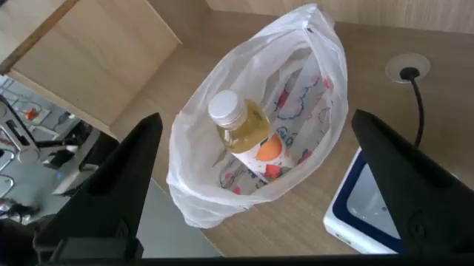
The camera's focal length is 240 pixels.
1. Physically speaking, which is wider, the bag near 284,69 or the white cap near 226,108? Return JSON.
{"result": "bag"}
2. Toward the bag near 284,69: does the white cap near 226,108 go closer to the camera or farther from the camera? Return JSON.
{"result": "farther"}
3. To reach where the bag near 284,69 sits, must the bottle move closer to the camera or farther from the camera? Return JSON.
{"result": "farther"}
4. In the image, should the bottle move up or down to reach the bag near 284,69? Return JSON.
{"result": "up"}
